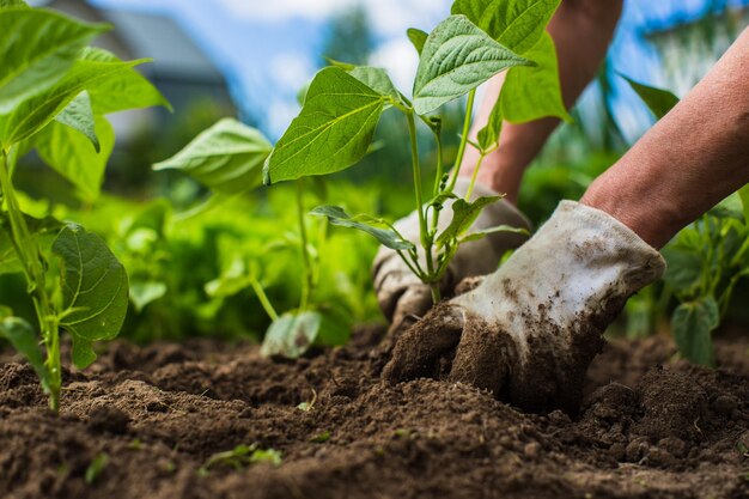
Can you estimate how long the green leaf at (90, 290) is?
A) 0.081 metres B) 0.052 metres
A

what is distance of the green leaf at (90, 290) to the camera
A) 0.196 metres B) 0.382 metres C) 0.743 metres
C

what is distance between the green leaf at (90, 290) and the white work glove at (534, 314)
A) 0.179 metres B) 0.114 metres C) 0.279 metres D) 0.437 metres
C

